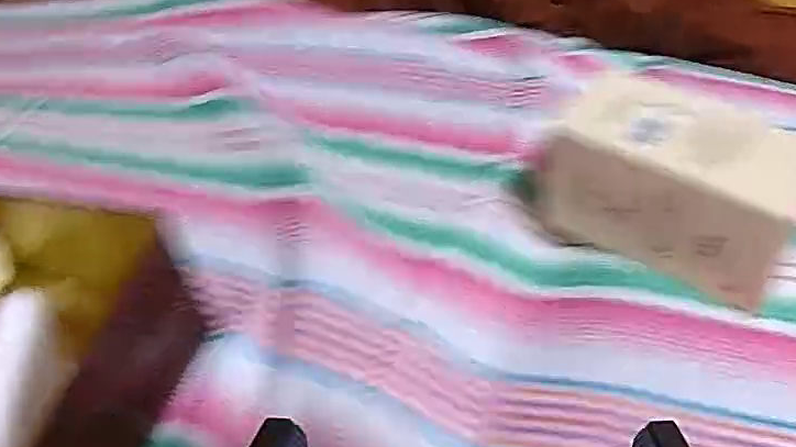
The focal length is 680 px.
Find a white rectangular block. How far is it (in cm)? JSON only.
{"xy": [663, 176], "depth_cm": 22.5}
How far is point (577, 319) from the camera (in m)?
0.247
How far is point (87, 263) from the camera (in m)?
0.257
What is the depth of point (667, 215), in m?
0.234
